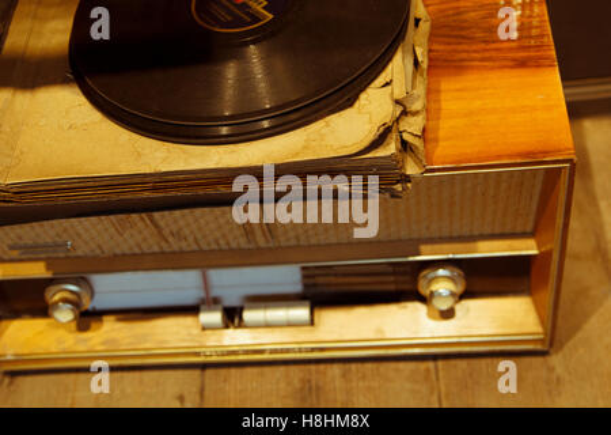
> Is the separation between the tuning dial at (68,299) and the camera under 1.4 meters? Return JSON.
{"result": true}
> What's the distance between the tuning dial at (68,299) and the point at (86,340)? (Unit: m) Return JSON.
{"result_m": 0.065}
> camera to the point at (470,303) distance pls
(Unit: m) Return JSON.
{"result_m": 0.853}
> At what distance from the camera does the point at (27,344) appear? (Unit: m) Return JSON.
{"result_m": 0.876}
> Find the distance between the point at (79,363) and the camera. (Unit: m) Return JSON.
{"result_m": 0.877}
